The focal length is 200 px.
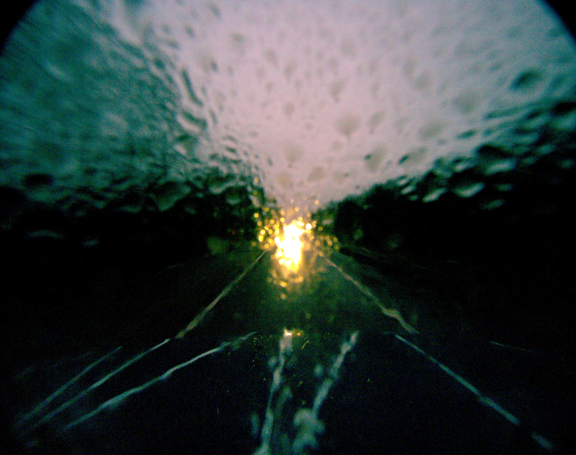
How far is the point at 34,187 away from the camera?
8.67 meters

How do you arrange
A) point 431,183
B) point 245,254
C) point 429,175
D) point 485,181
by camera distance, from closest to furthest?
point 245,254 < point 485,181 < point 431,183 < point 429,175

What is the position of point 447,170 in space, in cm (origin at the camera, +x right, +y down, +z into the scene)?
(1779, -666, 2269)

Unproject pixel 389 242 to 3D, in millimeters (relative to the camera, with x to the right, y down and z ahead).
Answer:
(10740, 1392, 21593)

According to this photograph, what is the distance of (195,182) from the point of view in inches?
865

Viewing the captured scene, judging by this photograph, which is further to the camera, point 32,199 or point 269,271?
point 32,199

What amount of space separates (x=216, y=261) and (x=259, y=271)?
4428 millimetres

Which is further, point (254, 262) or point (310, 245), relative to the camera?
point (310, 245)

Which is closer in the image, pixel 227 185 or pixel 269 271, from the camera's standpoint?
pixel 269 271

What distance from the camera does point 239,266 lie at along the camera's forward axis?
9436mm

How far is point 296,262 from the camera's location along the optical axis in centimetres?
976

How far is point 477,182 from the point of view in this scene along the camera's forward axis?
18478mm

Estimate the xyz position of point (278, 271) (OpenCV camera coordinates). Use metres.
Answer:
(-0.41, 1.58, 7.75)

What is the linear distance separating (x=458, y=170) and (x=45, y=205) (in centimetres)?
3459

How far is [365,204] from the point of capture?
4266 cm

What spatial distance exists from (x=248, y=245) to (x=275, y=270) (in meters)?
13.8

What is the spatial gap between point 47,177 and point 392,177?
127 ft

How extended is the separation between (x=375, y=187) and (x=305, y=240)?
19240 millimetres

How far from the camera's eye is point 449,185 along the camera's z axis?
71.4 feet

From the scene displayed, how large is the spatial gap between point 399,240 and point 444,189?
9.21m

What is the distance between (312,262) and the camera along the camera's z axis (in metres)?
9.58

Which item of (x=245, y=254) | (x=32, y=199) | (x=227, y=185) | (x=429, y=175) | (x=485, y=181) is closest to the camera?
(x=32, y=199)

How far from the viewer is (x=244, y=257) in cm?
1269
